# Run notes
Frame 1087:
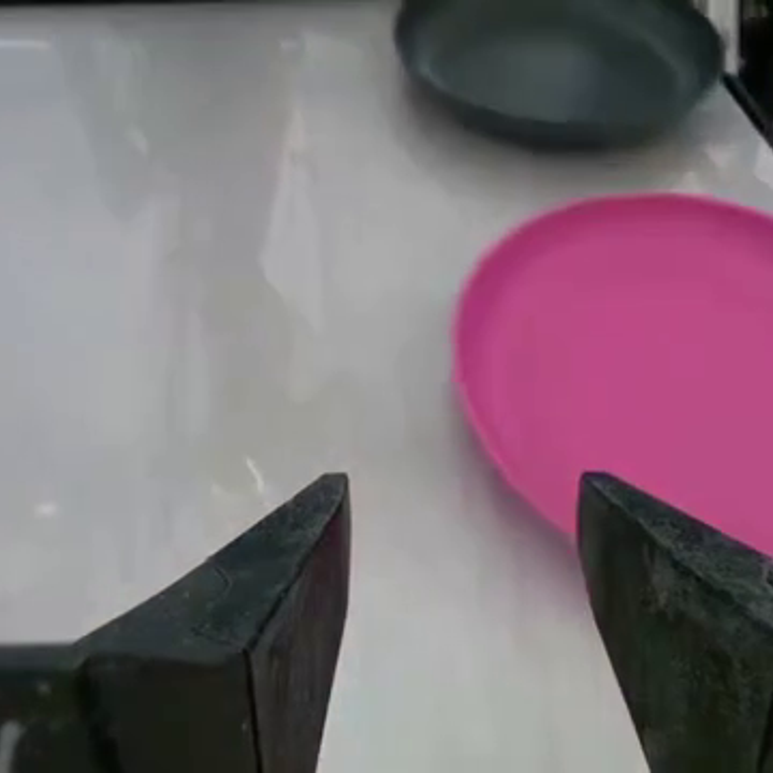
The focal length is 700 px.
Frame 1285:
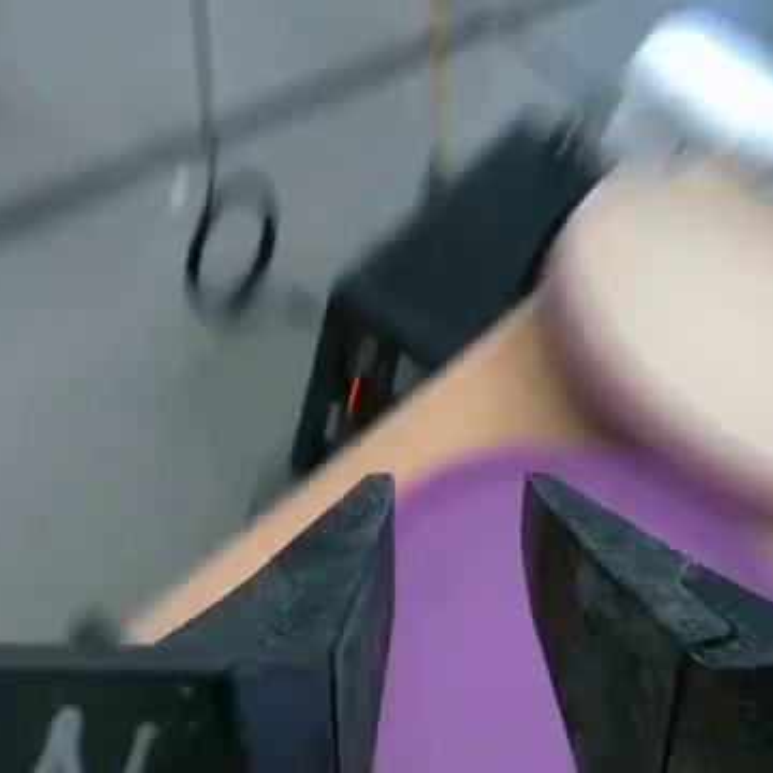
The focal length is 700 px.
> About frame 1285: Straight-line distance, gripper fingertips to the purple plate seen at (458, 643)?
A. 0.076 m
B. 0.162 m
B
